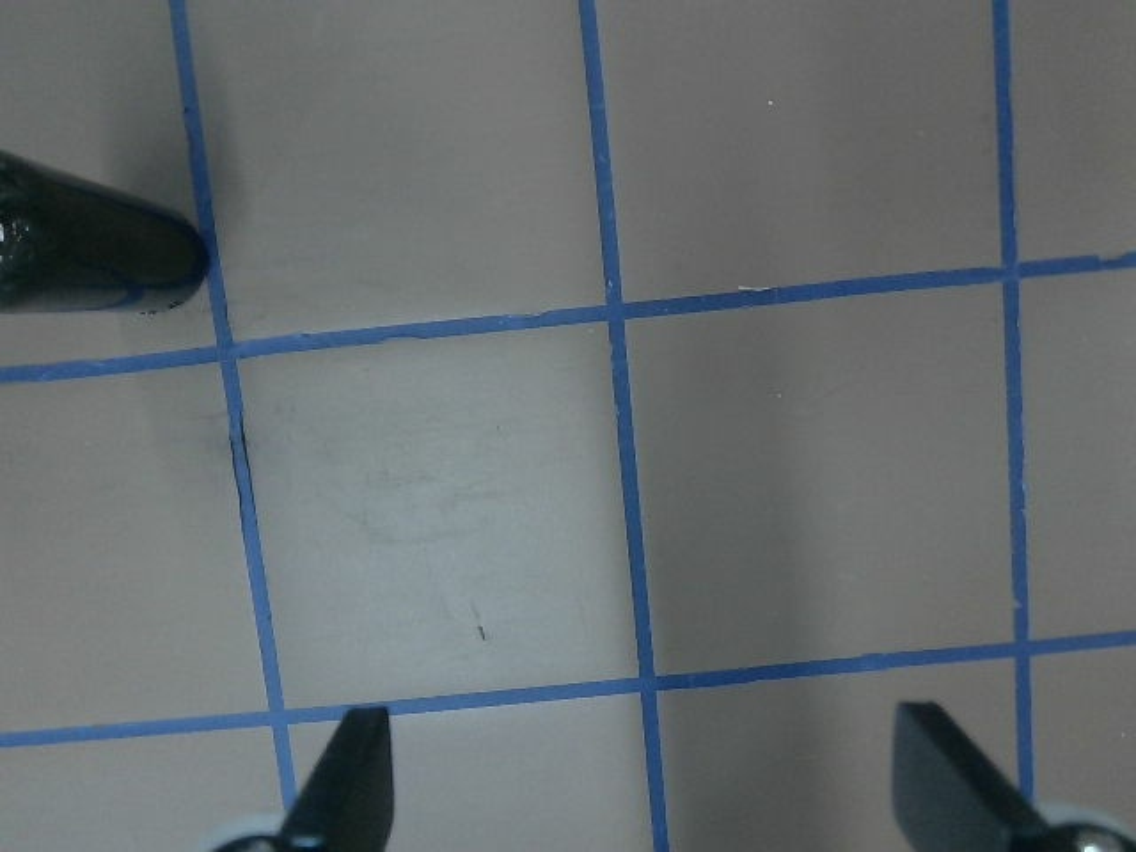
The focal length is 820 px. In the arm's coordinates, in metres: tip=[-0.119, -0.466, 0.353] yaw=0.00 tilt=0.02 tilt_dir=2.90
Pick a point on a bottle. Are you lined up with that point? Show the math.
Bottle: at (84, 247)
Going straight down, the gripper lands at: (602, 463)
Error right in the image ≈ -0.242 m
Error up in the image ≈ 0.122 m
Image right, in the arm's axes = (cos(yaw), sin(yaw)) = (cos(0.00), sin(0.00)) = (1.000, 0.000)
Image up, in the arm's axes = (-sin(yaw), cos(yaw)) = (0.000, 1.000)
Move = error right · image right + error up · image up = -0.242 · (1.000, 0.000) + 0.122 · (0.000, 1.000) = (-0.242, 0.122) m
New position = tip + move = (-0.119, -0.466) + (-0.242, 0.122) = (-0.361, -0.344) m
Distance to move = √((-0.242)² + 0.122²) = 0.271 m
Lined up (within 0.02 m)? 0.271 ≥ 0.02, so no
